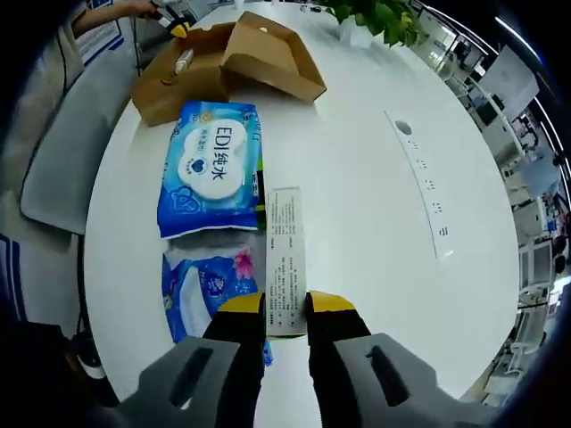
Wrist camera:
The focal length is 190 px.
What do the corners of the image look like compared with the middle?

Darkened, almost black

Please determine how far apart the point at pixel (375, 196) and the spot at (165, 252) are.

About 26.6 cm

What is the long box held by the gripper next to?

It is next to the blue plastic packs on its left.

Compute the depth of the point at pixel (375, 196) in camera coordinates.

About 23.5 cm

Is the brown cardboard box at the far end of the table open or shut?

Open

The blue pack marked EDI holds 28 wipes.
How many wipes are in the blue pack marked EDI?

The blue pack marked EDI holds 28 wipes.

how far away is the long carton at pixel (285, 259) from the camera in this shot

About 12.3 cm

